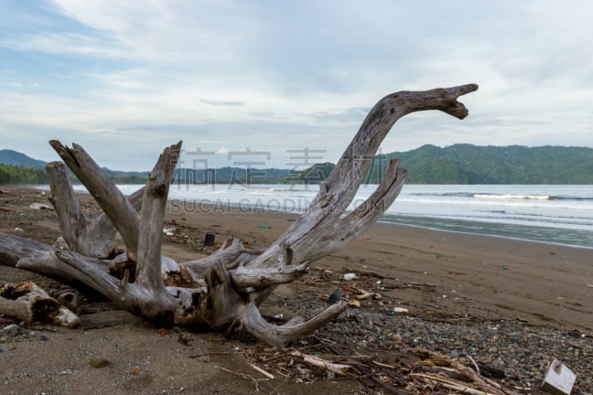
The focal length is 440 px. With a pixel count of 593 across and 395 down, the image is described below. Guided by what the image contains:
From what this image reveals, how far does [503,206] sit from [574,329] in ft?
80.0

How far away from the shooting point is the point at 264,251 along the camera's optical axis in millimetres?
4320

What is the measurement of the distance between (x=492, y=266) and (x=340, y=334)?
21.1 feet

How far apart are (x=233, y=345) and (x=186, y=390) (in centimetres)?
82

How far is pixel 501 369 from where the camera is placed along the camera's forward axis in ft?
11.9

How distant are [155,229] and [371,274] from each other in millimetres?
5104

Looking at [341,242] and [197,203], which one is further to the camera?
[197,203]

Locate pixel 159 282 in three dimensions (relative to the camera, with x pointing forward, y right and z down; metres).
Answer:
(3.51, -1.10, 0.68)

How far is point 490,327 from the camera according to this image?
5.11 meters

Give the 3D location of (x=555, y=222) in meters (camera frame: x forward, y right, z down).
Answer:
(18.41, 10.50, 1.01)

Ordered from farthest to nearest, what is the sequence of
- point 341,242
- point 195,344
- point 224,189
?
point 224,189, point 341,242, point 195,344

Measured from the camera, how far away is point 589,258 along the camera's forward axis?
10611 mm

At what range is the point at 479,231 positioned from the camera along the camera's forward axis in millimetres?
15253

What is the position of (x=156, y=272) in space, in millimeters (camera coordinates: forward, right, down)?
(3453, -1107, 590)

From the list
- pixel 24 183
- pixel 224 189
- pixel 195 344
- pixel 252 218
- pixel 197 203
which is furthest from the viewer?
pixel 24 183

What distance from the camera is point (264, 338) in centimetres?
353

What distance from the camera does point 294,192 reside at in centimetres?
4367

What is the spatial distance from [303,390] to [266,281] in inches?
33.8

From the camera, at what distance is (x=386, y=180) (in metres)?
4.54

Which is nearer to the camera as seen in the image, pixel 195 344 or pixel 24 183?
pixel 195 344

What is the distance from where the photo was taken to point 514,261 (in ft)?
33.0

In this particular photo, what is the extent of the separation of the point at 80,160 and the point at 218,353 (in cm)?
186

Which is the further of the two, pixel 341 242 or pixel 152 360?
pixel 341 242
